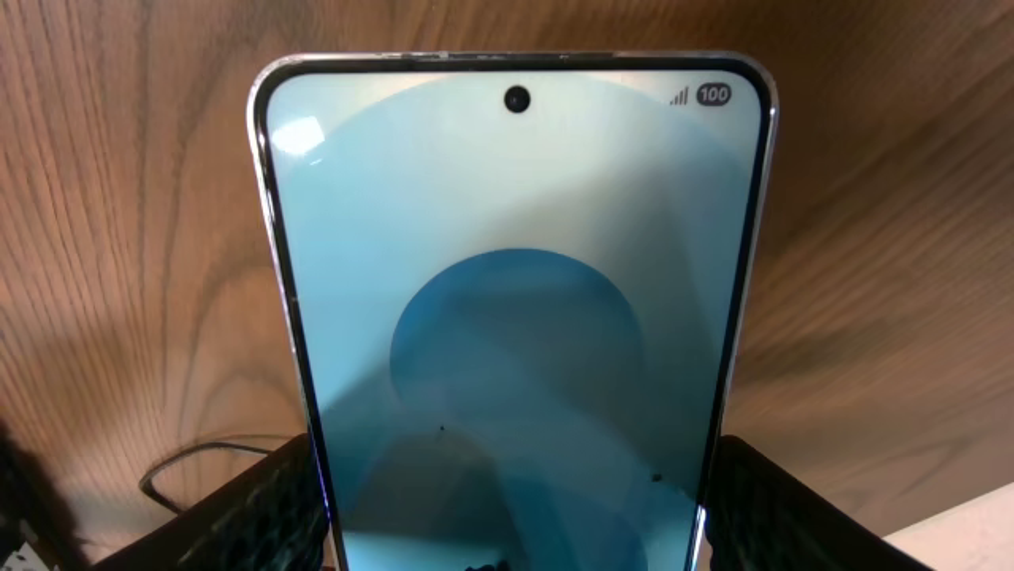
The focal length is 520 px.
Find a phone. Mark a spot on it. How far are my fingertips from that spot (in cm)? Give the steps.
Where the fingertips would meet: pixel (506, 469), depth ≈ 9.5 cm
Phone: pixel (512, 195), depth ≈ 7.2 cm
Forward = object depth − fingertip depth = 7.2 − 9.5 = -2.3 cm
Right of the fingertips ≈ 0.1 cm
Down from the fingertips ≈ -4.6 cm
Straight-line distance = √(forward² + right² + down²) = √((-2.3)² + 0.1² + (-4.6)²) = 5.1 cm
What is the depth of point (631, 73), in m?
0.068
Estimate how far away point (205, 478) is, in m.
0.404
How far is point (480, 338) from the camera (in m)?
0.081
